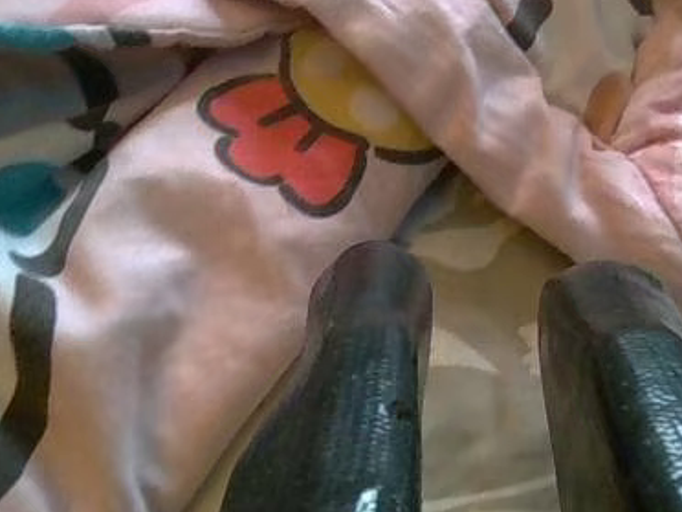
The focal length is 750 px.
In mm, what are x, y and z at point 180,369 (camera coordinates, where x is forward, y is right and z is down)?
(191, -40, 29)

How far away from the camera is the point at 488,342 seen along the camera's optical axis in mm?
210

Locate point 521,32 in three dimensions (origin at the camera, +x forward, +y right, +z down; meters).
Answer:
(0.218, 0.055, -0.068)

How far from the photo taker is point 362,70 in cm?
21.6

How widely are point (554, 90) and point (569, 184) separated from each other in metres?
0.03

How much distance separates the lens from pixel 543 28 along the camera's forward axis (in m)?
0.22

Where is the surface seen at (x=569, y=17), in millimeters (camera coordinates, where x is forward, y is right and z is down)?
(223, 71, -75)

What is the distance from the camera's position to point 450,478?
7.90 inches

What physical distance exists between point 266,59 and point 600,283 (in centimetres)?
15.7

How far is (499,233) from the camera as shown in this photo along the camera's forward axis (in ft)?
0.73

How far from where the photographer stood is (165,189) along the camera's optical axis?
0.666ft

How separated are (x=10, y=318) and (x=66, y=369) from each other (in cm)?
1.8

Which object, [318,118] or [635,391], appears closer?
[635,391]

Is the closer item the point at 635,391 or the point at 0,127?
the point at 635,391

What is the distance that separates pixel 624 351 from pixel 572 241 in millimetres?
144

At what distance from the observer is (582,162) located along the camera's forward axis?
0.686 feet

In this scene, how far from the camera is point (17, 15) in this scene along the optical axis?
8.02 inches

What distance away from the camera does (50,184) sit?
0.21 meters

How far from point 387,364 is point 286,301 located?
13.5cm

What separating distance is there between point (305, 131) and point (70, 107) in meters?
0.07
